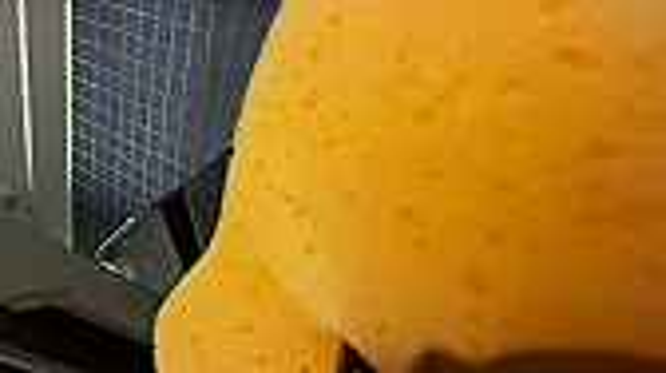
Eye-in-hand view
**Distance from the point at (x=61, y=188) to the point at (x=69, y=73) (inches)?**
13.6

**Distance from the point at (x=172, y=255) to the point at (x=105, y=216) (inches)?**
26.2

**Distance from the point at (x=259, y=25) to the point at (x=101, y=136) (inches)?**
22.7

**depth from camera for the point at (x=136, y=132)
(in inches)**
33.6

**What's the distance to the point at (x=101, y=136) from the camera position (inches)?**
36.3

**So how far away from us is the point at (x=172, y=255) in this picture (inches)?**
19.2

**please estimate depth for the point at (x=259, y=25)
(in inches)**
25.3

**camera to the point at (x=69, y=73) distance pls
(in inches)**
36.2

